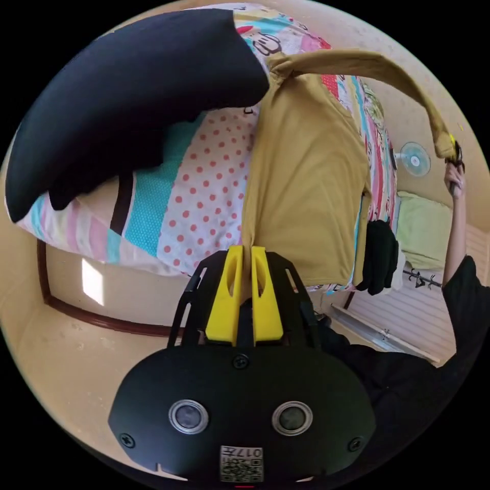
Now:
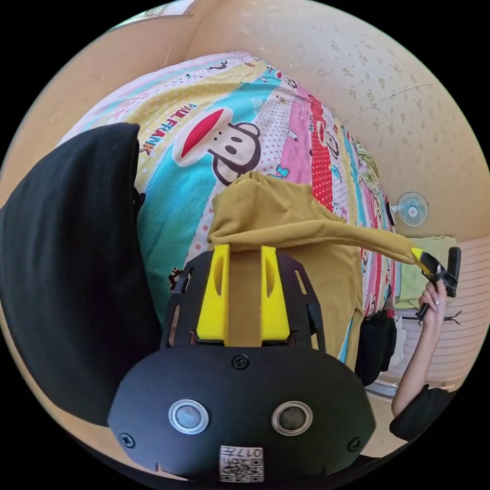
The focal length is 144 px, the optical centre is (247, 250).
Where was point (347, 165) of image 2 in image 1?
[353, 91]
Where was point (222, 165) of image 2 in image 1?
[257, 44]
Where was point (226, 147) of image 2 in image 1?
out of view
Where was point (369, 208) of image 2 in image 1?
[373, 136]
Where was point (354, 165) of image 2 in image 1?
[361, 96]
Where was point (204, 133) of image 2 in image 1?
out of view
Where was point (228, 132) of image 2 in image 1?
out of view
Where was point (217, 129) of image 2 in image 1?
out of view
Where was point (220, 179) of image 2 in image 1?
[257, 49]
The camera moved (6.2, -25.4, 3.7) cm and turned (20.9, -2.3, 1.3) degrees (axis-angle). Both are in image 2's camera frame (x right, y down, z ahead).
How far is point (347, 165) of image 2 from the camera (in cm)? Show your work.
Same point in image 1: (353, 91)
Lens distortion: too large to triangulate
Depth by eye ~ 50.5 cm
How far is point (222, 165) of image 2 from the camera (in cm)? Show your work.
Same point in image 1: (257, 44)
Lens distortion: too large to triangulate
Depth by eye ~ 21.7 cm
